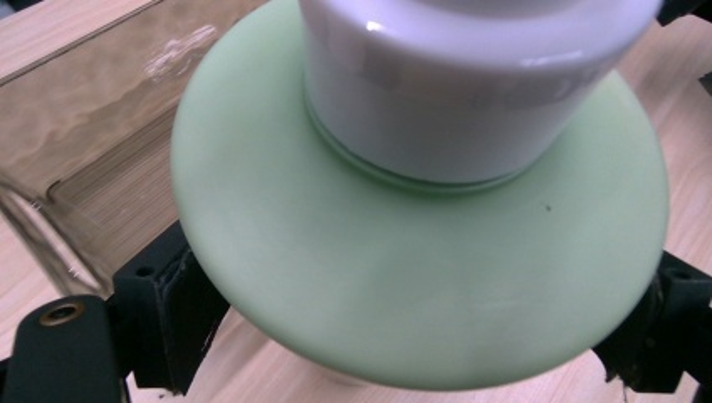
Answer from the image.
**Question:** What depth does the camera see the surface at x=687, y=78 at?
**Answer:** around 33.3 centimetres

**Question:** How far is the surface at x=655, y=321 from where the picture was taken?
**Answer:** around 6.3 centimetres

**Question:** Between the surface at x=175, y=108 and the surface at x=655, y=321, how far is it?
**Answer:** around 30.7 centimetres

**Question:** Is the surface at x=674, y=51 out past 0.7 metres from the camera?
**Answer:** no

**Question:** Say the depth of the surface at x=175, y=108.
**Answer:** around 28.3 centimetres

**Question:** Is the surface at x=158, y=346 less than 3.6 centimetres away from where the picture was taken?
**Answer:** no

